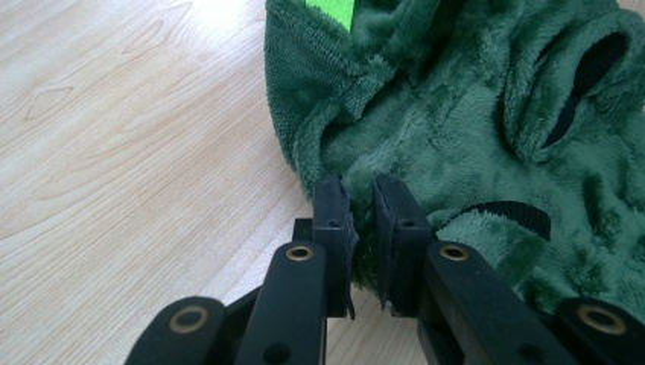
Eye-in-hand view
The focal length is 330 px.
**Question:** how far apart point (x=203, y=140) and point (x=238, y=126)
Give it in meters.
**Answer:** 0.02 m

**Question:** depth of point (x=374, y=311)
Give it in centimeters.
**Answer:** 16 cm

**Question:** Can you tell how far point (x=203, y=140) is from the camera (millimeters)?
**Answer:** 191 mm

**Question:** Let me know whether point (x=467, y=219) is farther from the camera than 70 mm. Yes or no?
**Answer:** yes

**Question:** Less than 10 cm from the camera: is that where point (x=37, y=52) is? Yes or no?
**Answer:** no

